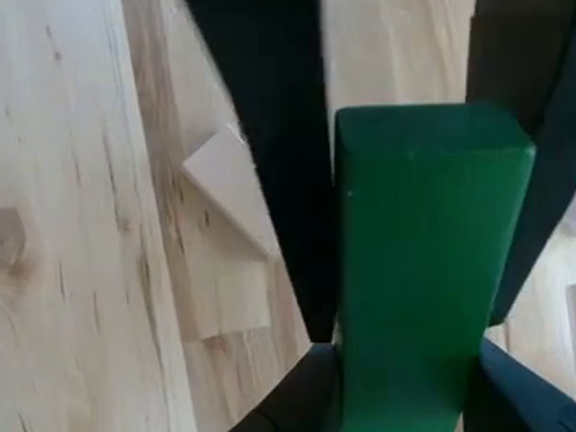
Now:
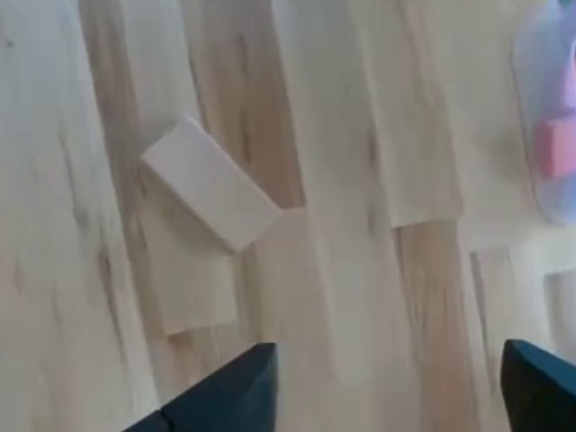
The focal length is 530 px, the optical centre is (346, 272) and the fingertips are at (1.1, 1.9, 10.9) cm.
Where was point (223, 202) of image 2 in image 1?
[258, 208]
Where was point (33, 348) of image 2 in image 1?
[73, 349]
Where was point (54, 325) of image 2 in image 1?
[94, 327]
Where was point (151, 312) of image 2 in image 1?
[187, 316]
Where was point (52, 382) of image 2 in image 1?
[91, 383]
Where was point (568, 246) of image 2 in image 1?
out of view
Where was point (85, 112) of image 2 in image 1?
[128, 121]
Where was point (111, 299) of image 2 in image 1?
[149, 303]
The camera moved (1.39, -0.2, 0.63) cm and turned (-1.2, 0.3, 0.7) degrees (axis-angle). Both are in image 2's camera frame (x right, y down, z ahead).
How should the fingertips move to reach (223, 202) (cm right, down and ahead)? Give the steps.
In image 1: (258, 208)
Lens distortion: small
Corrected for the turn = (258, 208) rotated by (1.2, -0.3, -0.7) degrees = (254, 198)
Shift in x = 254 - 223 = 31 px
Pixels from centre = 254 - 346 = -92 px
Depth = (focal length * move right - pixels from centre * move ahead) / shift = (530 * 1.39 - (-92) * 0.63) / 31 = (736.7 - (-57.96)) / 31 = 794.66 / 31 = 25.6 cm
Right of the camera = (x - centre x) * depth / focal length = (223 - 346) * 25.6 / 530 = -5.9 cm
Down from the camera = (y - centre y) * depth / focal length = (202 - 272) * 25.6 / 530 = -3.4 cm
From the fingertips = (right, down, depth) - fingertips = (-5.9, -3.4, 25.6) - (1.1, 1.9, 10.9) = (-7.0, -5.3, 14.7) cm
Is that point where the fingertips would close? no
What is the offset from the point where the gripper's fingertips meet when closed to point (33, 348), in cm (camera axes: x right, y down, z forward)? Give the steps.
In image 1: (73, 349)
Lens distortion: small
Corrected for the turn = (73, 349) rotated by (1.2, -0.3, -0.7) degrees = (71, 341)
Shift in x = 71 - 33 = 38 px
Pixels from centre = 71 - 346 = -275 px
Depth = (focal length * move right - pixels from centre * move ahead) / shift = (530 * 1.39 - (-275) * 0.63) / 38 = (736.7 - (-173.25)) / 38 = 909.95 / 38 = 23.9 cm
Right of the camera: about -14.3 cm
Down from the camera: about 3.5 cm
From the fingertips = (right, down, depth) - fingertips = (-14.3, 3.5, 23.9) - (1.1, 1.9, 10.9) = (-15.4, 1.6, 13.0) cm
Is that point where the fingertips would close? no
